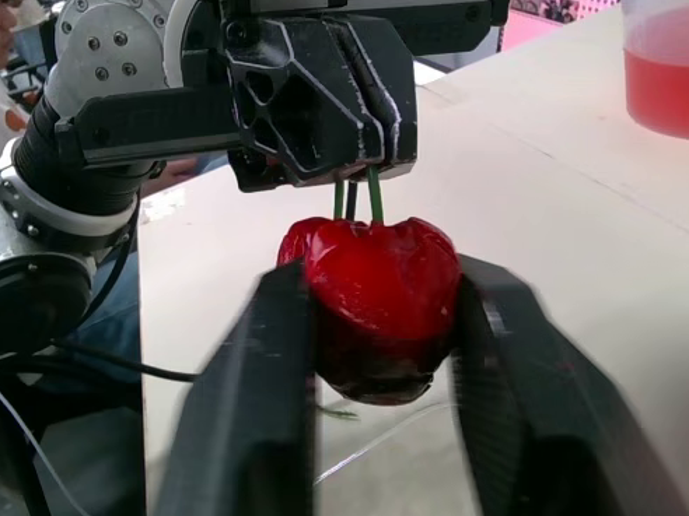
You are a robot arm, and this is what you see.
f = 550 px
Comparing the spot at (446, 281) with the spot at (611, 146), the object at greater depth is the spot at (611, 146).
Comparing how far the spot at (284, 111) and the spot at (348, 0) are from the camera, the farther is the spot at (348, 0).
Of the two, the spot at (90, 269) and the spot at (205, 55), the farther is the spot at (90, 269).
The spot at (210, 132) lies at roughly 12.6 centimetres from the camera.
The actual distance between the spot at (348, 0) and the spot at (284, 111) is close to 4.9 centimetres.
